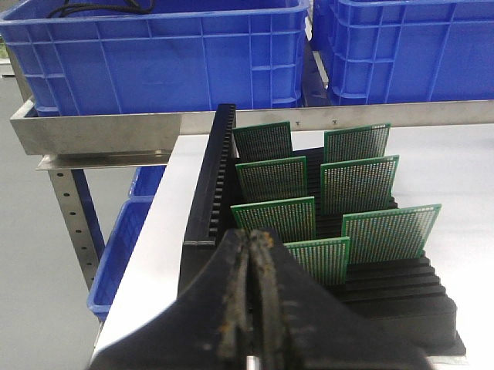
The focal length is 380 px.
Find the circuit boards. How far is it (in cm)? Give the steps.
Location: (359, 181)
Endpoints: (320, 190), (393, 182)
Apparent span = √((393 - 320)² + (190 - 182)²) = 73 px
Real span ≈ 6.3 cm
Depth = focal length · real span / apparent span = 380 · 6.3 / 73 = 32.8 cm
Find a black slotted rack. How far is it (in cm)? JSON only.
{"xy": [212, 186], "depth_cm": 28.3}
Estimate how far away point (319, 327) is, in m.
0.066
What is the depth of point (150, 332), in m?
0.063
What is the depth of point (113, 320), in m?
0.301
